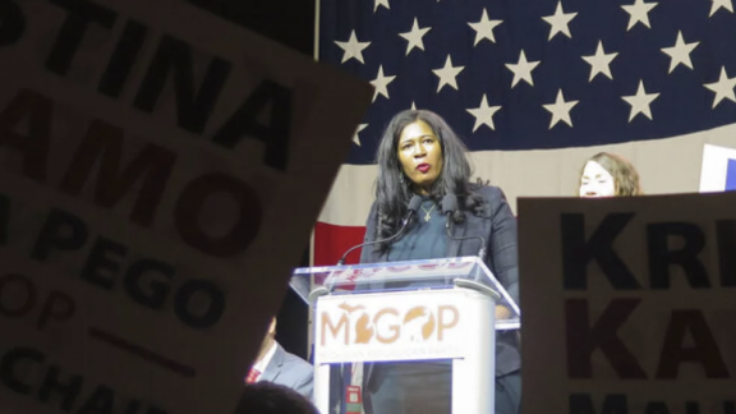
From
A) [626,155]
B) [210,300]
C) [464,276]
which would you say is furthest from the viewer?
[626,155]

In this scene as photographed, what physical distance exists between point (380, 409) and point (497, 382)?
311 mm

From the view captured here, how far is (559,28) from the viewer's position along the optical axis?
227 inches

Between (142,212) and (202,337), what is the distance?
11 cm

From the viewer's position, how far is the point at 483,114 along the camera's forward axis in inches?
233

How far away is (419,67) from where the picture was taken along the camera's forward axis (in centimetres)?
614

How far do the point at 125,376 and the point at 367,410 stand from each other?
1916mm

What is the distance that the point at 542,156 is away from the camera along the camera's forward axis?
576 centimetres

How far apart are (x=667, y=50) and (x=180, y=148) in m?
4.75

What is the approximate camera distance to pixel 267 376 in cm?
364

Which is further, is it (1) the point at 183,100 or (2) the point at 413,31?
(2) the point at 413,31

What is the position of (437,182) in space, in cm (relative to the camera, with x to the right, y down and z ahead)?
(23, -8, 414)

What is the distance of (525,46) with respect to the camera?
19.1ft

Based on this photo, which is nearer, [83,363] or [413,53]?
[83,363]

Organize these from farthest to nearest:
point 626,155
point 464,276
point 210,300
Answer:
1. point 626,155
2. point 464,276
3. point 210,300

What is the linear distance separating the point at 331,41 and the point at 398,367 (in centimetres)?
384

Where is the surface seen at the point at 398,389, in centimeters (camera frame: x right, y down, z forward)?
(7, 41, 278)

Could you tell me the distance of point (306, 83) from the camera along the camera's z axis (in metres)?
0.98

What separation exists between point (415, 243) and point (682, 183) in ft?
6.95

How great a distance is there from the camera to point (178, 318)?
0.96m

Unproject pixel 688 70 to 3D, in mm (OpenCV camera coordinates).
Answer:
(1408, -601, 5410)

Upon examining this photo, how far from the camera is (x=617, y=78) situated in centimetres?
558
